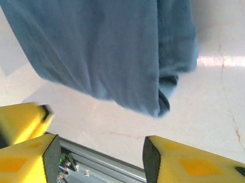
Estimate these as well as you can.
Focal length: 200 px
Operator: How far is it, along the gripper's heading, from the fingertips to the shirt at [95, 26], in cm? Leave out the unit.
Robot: 10.5
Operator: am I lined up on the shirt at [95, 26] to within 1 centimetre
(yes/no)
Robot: no
